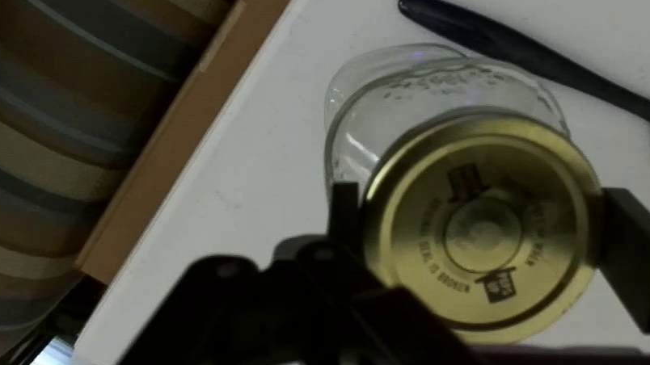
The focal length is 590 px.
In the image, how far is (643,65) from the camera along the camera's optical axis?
1.035ft

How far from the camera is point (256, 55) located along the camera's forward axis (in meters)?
0.336

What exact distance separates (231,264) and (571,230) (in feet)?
0.288

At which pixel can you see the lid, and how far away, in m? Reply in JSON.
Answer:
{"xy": [481, 231], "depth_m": 0.149}

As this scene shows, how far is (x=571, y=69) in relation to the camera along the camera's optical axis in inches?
12.14

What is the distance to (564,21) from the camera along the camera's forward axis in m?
0.309

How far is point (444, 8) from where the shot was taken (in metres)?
0.299

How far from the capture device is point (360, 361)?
9.9 centimetres

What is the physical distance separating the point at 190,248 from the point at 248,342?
0.247m

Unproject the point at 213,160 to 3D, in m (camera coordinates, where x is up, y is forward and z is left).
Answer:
(0.013, 0.338, 0.062)

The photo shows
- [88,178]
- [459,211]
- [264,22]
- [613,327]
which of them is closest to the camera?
[459,211]

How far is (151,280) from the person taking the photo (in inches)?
14.20

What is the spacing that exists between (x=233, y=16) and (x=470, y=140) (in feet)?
0.782

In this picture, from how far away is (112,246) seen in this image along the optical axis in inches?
15.26

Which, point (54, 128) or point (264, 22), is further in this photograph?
point (54, 128)

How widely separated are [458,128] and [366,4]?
0.606 ft

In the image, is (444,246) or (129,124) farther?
(129,124)

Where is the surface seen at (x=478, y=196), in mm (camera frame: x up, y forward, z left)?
(-4, 148, -39)
